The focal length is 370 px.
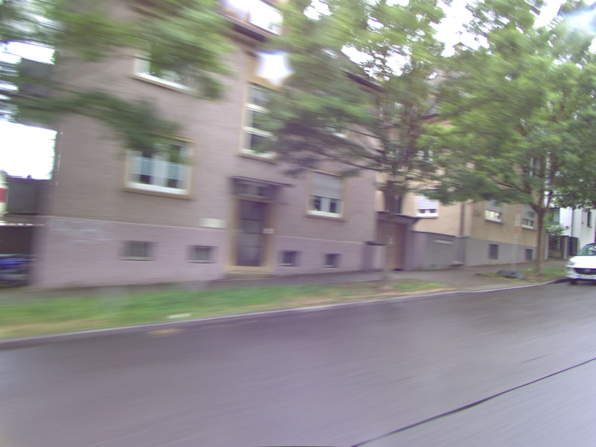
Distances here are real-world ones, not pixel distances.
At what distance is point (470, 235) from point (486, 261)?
6.27 feet

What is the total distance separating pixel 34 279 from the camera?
29.3ft

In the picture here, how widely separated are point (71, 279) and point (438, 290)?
972 cm

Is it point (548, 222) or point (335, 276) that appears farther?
point (548, 222)

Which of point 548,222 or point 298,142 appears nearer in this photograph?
point 298,142

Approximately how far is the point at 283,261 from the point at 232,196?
3019 millimetres

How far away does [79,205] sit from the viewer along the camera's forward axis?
9515 millimetres

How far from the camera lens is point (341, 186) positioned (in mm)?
14431

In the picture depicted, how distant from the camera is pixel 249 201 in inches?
486

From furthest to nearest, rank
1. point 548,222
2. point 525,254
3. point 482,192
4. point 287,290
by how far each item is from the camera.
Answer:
point 548,222 → point 525,254 → point 482,192 → point 287,290

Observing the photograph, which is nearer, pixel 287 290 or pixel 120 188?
pixel 287 290

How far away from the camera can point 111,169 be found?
390 inches

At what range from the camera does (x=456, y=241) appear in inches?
735

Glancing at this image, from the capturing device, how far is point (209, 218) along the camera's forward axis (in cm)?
1144

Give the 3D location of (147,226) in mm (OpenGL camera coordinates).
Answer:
(-4249, -75, -10362)

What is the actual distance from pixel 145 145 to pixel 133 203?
11.9ft

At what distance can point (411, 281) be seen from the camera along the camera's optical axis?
1102 cm

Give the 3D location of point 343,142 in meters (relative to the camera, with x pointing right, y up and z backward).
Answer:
(1.11, 1.90, -8.99)

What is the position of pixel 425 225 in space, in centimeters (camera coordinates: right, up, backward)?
(707, -12, -2030)

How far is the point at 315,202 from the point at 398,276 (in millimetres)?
5683

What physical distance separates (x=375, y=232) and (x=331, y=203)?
233cm

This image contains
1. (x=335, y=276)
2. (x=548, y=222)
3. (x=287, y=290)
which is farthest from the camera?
(x=548, y=222)

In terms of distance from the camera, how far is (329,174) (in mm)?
14142
